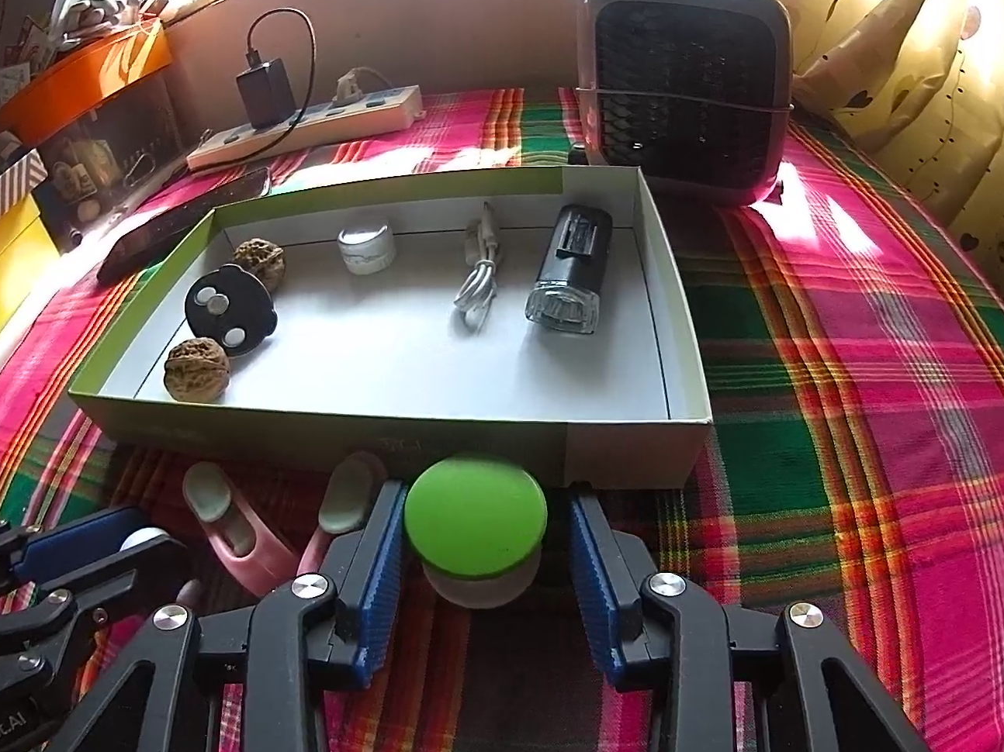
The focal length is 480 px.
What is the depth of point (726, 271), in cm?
19.9
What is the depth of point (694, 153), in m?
0.21
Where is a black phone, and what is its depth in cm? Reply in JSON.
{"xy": [151, 240], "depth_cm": 29.1}
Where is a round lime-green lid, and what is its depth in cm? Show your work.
Position in the image: (475, 513)
Edges: (404, 510), (546, 526)
Size in pixels = sqrt((546 - 404)**2 + (526 - 510)**2) = 143 px
True size ~ 3.2 cm
Distance = focal length * true size / size in pixels = 480 * 3.2 / 143 = 10.7 cm
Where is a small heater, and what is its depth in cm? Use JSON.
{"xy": [686, 59], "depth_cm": 18.0}
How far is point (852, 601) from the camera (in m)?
0.10
